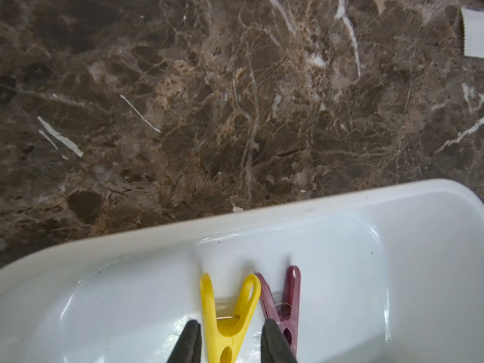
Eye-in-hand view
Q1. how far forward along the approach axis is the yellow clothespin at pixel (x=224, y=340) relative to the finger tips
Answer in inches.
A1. 0.7 inches

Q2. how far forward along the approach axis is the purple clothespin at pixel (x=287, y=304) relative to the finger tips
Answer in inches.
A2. 1.7 inches

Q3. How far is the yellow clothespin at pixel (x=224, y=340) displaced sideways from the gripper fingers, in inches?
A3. 0.1 inches left

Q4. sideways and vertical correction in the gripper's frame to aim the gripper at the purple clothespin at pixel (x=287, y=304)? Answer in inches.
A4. 1.4 inches right / 1.3 inches down

